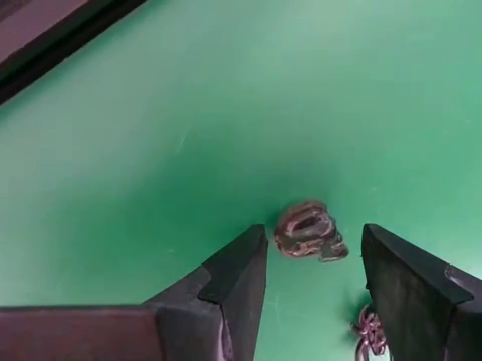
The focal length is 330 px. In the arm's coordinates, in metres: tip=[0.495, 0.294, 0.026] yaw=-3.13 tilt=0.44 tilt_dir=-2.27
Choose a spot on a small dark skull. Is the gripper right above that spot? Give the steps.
Small dark skull: at (309, 231)
Where the gripper would land: (314, 239)
Gap right in the image ≈ -0.004 m
Gap up in the image ≈ 0.004 m
Image right, in the arm's axes = (cos(yaw), sin(yaw)) = (cos(-3.13), sin(-3.13)) = (-1.000, -0.012)
Image up, in the arm's axes = (-sin(yaw), cos(yaw)) = (0.012, -1.000)
Move = gap right × image right + gap up × image up = -0.004 × (-1.000, -0.012) + 0.004 × (0.012, -1.000) = (0.004, -0.004) m
New position = tip + move = (0.495, 0.294) + (0.004, -0.004) = (0.499, 0.290) m
Distance to move = √(0.004² + (-0.004)²) = 0.006 m
Lined up (within 0.02 m)? 0.006 < 0.02, so yes
